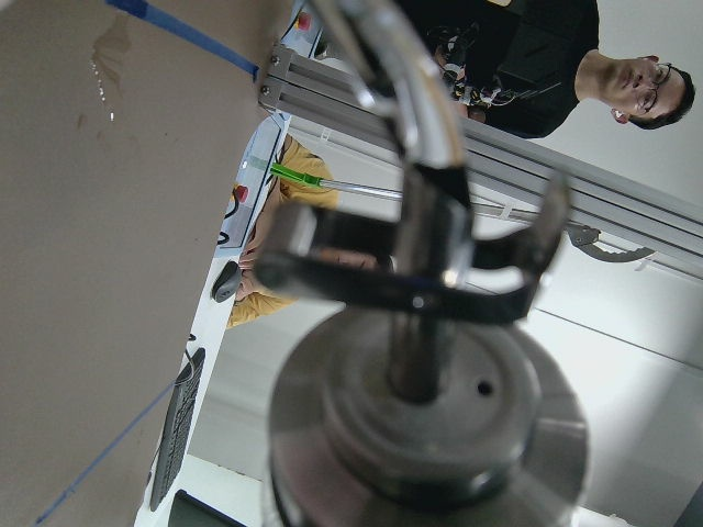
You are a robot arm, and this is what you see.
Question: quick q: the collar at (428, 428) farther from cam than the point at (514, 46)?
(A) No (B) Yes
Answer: (A) No

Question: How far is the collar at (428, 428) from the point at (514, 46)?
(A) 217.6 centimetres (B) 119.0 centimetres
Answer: (B) 119.0 centimetres

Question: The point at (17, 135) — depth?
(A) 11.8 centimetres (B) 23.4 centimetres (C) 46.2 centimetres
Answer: (B) 23.4 centimetres

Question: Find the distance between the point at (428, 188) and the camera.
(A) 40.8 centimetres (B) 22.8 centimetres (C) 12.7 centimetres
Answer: (C) 12.7 centimetres

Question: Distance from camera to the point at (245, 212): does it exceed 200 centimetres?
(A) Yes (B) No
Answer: (B) No

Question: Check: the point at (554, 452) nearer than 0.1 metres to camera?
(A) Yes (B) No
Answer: (B) No

